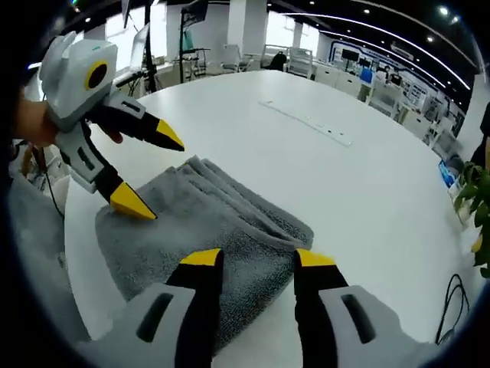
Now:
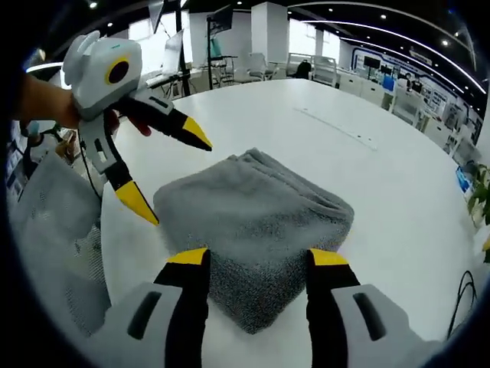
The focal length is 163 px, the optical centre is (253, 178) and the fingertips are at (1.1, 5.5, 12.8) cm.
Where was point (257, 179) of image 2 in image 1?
[193, 197]
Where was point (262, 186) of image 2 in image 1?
[199, 207]
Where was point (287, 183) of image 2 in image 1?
[227, 202]
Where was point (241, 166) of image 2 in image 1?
[178, 181]
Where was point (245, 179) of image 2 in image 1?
[180, 197]
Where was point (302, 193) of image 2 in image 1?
[245, 215]
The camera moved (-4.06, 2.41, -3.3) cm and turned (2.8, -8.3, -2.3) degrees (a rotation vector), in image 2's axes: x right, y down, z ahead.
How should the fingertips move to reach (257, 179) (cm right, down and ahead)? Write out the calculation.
In image 1: (193, 197)
Lens distortion: small
Without the rotation = (193, 197) rotated by (-2.8, 8.3, 2.3) degrees = (217, 202)
Shift in x = 217 - 257 = -40 px
Pixels from centre = 217 - 253 = -36 px
Depth = (focal length * move right - pixels from centre * move ahead) / shift = (163 * (-4.06) - (-36) * (-3.3)) / (-40) = (-661.78 - 118.8) / (-40) = -780.58 / (-40) = 19.5 cm
Right of the camera = (x - centre x) * depth / focal length = (257 - 253) * 19.5 / 163 = 0.5 cm
Down from the camera = (y - centre y) * depth / focal length = (179 - 178) * 19.5 / 163 = 0.1 cm
Offset = (right, down, depth) - fingertips = (0.5, 0.1, 19.5) - (1.1, 5.5, 12.8) = (-0.6, -5.4, 6.7) cm
Would the fingertips close on that exact spot? no
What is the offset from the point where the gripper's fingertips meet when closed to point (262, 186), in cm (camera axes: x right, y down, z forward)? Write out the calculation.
In image 1: (199, 207)
Lens distortion: small
Without the rotation = (199, 207) rotated by (-2.8, 8.3, 2.3) degrees = (223, 212)
Shift in x = 223 - 262 = -39 px
Pixels from centre = 223 - 253 = -30 px
Depth = (focal length * move right - pixels from centre * move ahead) / shift = (163 * (-4.06) - (-30) * (-3.3)) / (-39) = (-661.78 - 99) / (-39) = -760.78 / (-39) = 19.5 cm
Right of the camera = (x - centre x) * depth / focal length = (262 - 253) * 19.5 / 163 = 1.1 cm
Down from the camera = (y - centre y) * depth / focal length = (186 - 178) * 19.5 / 163 = 1.0 cm
Offset = (right, down, depth) - fingertips = (1.1, 1.0, 19.5) - (1.1, 5.5, 12.8) = (0.0, -4.5, 6.7) cm
Would the fingertips close on that exact spot? no
